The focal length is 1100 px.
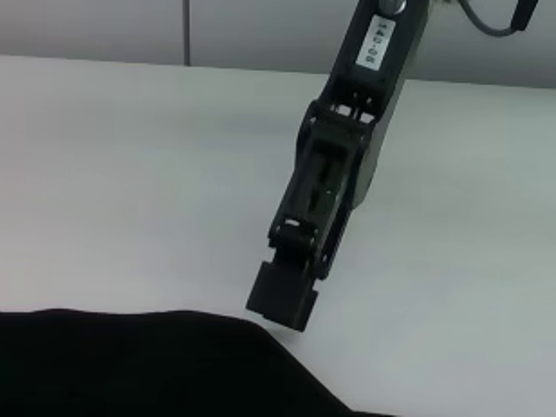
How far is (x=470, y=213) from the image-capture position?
1.865 feet

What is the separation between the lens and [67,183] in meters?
0.606

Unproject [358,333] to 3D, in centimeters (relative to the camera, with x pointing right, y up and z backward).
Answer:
(3.4, -5.2, -46.3)

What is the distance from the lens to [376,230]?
552mm

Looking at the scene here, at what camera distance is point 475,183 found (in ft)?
1.986

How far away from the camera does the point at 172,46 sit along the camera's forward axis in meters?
0.822

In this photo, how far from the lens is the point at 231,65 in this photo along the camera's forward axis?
32.38 inches

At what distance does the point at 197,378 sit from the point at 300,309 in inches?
1.87

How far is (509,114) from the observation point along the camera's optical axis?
0.706m

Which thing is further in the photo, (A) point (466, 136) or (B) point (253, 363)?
(A) point (466, 136)

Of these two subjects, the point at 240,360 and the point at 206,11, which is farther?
the point at 206,11

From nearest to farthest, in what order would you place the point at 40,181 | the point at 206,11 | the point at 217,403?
1. the point at 217,403
2. the point at 40,181
3. the point at 206,11

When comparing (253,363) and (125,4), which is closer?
(253,363)

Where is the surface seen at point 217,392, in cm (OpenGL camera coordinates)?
(-2.2, -6.7, -41.4)

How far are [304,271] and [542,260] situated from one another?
14.8cm

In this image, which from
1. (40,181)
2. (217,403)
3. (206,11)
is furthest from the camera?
(206,11)

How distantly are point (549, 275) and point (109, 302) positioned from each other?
20.0cm

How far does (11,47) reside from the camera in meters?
0.838

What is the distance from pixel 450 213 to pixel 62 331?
0.704 feet

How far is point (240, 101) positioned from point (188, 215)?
17.8 cm

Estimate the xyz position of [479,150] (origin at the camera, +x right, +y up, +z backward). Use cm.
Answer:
(12.0, 3.4, -65.1)

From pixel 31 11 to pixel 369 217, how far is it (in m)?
0.375

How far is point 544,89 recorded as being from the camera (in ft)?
2.473
